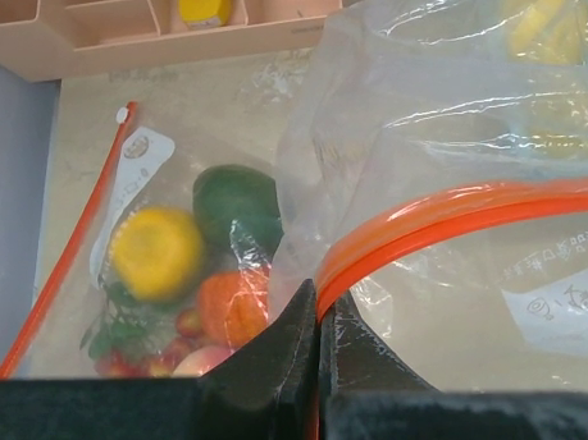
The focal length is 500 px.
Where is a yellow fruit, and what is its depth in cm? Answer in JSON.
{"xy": [156, 247], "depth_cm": 36.8}
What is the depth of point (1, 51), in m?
0.436
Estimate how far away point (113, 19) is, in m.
0.443
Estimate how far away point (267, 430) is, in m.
0.045
